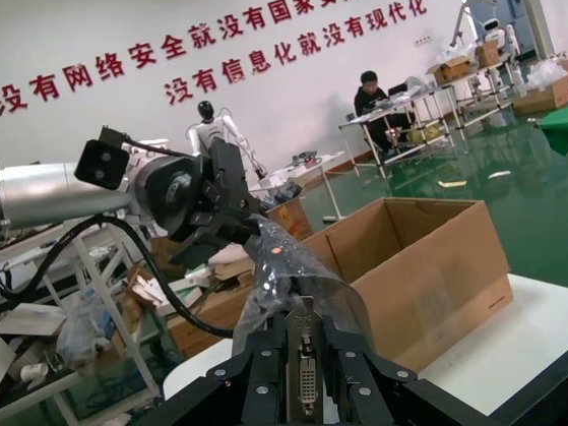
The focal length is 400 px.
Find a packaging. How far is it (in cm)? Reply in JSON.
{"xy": [454, 69], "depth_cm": 436.3}
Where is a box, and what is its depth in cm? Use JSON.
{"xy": [552, 98], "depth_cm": 404.2}
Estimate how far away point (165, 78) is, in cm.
466.1
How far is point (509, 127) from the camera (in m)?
4.199
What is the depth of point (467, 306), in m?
0.571
